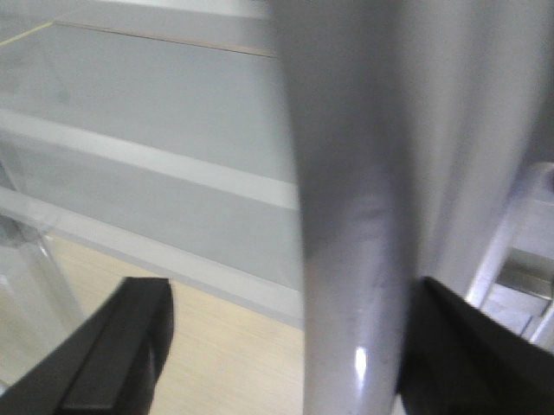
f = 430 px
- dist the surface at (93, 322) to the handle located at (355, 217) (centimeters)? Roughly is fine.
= 6
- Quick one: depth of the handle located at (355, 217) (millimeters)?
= 86
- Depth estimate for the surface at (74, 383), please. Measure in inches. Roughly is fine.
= 3
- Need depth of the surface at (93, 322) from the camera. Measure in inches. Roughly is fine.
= 4
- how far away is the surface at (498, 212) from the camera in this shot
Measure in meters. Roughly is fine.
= 0.21
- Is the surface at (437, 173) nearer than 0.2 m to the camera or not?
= Yes.
